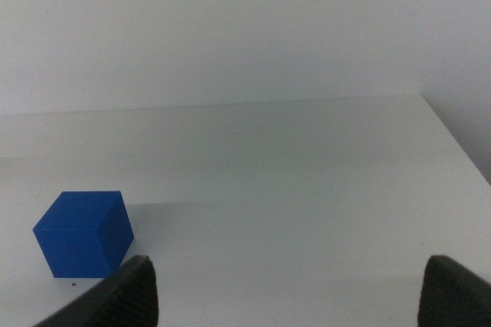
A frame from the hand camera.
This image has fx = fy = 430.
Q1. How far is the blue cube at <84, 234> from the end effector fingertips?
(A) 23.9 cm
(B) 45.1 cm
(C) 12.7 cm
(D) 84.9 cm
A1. A

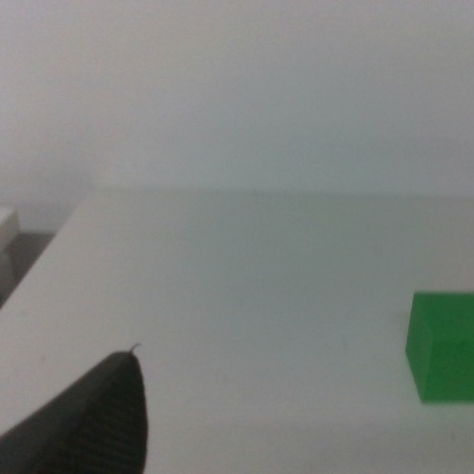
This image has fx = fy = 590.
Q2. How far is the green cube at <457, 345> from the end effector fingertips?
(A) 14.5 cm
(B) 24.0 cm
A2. B

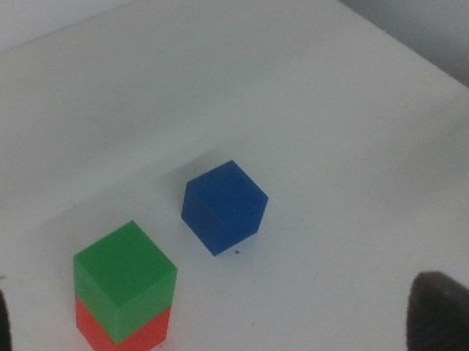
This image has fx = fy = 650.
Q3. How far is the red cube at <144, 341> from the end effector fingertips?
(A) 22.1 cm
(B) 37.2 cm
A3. B

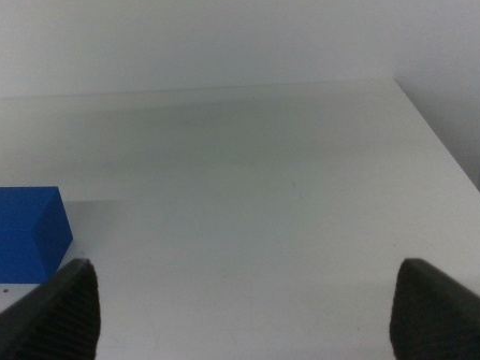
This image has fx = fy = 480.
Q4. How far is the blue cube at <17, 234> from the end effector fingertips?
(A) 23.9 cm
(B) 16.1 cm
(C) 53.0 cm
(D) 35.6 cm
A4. A

